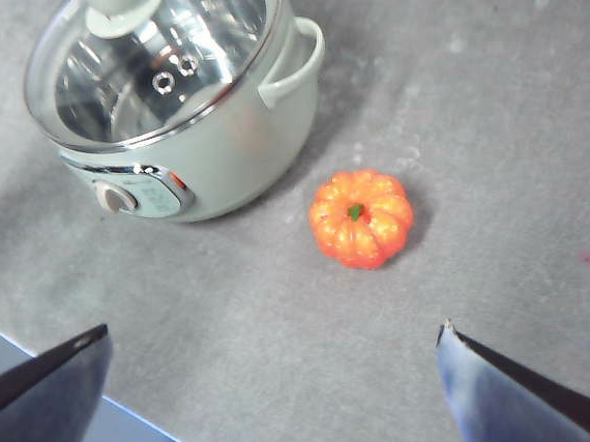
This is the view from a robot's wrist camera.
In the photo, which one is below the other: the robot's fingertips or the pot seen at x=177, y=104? The robot's fingertips appear below the pot seen at x=177, y=104 in the photo.
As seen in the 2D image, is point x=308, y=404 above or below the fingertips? Point x=308, y=404 appears below the fingertips in the 2D image.
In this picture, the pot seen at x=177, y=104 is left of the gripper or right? Left, no doubt.
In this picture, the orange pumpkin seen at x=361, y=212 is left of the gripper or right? Right, no doubt.
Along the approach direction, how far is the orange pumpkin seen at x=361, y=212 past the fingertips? Looks like 0.228 meters.
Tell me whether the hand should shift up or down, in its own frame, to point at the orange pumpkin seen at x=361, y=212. It's down.
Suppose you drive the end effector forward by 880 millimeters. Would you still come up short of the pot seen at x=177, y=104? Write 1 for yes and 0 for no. 0
